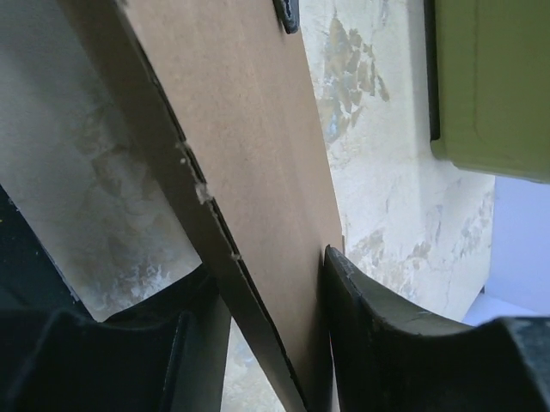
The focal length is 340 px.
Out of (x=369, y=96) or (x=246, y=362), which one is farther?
(x=369, y=96)

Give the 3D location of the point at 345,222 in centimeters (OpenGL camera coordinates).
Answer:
(6.7, -1.2, -35.6)

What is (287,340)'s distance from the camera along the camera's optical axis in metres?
0.089

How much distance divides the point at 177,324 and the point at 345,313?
1.42 inches

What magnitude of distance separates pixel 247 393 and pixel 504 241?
0.677m

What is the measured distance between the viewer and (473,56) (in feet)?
1.162

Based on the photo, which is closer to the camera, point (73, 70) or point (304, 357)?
point (304, 357)

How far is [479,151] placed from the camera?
399mm

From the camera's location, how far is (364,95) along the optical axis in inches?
13.21

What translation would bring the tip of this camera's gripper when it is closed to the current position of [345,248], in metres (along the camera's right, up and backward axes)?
(0.070, -0.022, -0.216)

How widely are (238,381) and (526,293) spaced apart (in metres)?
0.746

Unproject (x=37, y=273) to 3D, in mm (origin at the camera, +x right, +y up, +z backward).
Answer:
(-130, -33, -177)

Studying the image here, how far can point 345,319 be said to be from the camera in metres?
0.075

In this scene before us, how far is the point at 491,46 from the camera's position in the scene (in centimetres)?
33.7

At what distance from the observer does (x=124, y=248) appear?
8.10 inches

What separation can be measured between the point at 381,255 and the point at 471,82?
22.1 cm

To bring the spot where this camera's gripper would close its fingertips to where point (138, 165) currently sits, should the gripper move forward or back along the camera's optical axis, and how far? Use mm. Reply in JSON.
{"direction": "forward", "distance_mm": 52}

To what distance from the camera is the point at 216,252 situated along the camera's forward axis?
71 millimetres

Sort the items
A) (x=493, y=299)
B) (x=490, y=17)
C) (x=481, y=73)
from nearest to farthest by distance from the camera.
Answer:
1. (x=490, y=17)
2. (x=481, y=73)
3. (x=493, y=299)

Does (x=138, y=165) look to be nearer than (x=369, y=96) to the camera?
Yes

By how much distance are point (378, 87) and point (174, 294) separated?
0.326m

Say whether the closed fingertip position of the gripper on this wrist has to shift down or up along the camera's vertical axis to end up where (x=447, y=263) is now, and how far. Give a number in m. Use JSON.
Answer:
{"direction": "down", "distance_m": 0.073}

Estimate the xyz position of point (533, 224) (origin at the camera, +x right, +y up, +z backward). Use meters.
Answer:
(0.507, -0.027, -0.674)

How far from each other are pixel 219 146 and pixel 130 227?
0.534 feet

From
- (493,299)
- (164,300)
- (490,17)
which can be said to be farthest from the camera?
(493,299)

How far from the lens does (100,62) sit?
0.051 m

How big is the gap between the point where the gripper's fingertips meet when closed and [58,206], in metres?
0.122
